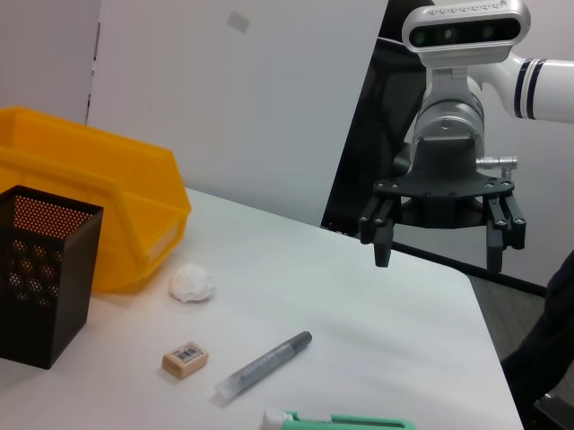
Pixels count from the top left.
camera-nearest of the surface at (193, 121) and the surface at (527, 202): surface at (193, 121)
the surface at (213, 38) vs the surface at (68, 373) nearer: surface at (68, 373)
farther from viewpoint the surface at (388, 281) vs the surface at (219, 305): surface at (388, 281)
estimated depth of the surface at (411, 116) (centimetres): 224.4
d(the surface at (219, 305), the surface at (193, 121)) (centimetres): 38.2
